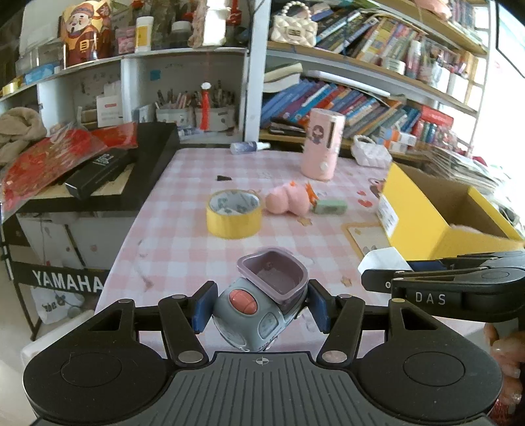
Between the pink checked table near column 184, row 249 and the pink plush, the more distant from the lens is the pink plush.
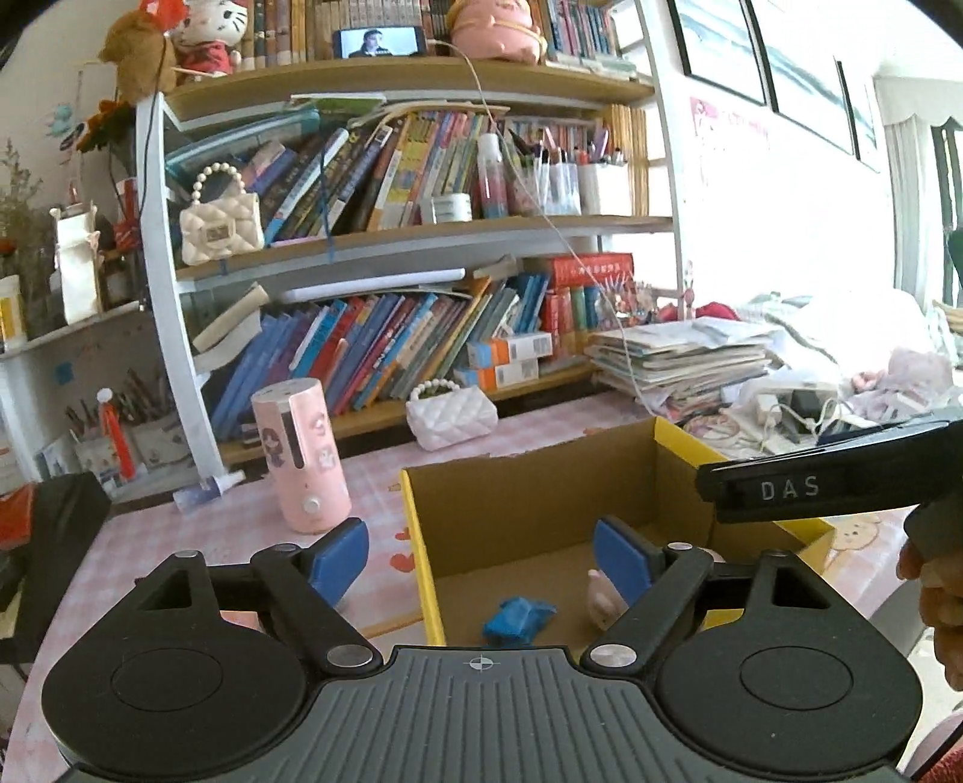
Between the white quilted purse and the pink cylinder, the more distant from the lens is the white quilted purse.
